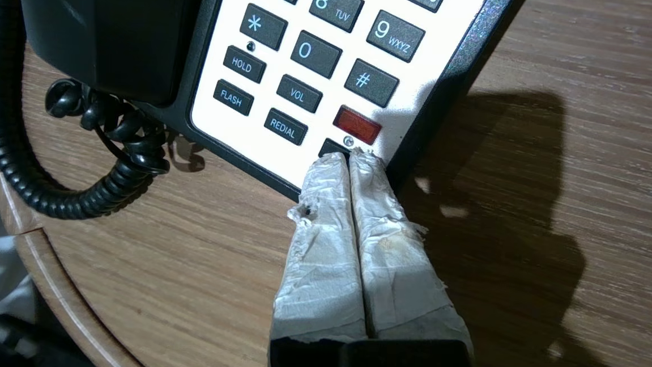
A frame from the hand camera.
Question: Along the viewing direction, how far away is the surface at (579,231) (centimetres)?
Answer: 12.7

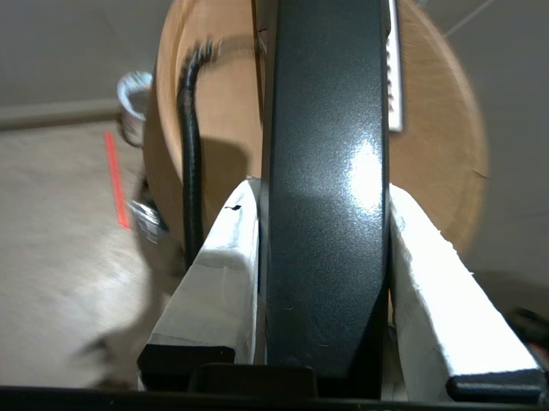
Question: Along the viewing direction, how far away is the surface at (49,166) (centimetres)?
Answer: 81.4

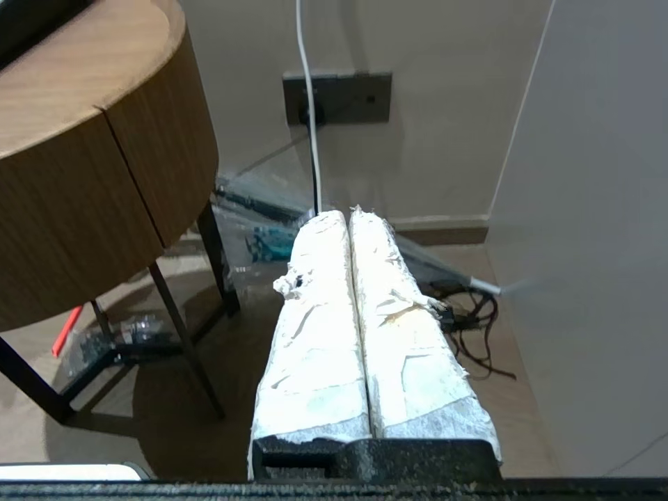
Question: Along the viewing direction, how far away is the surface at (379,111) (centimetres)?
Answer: 75.1

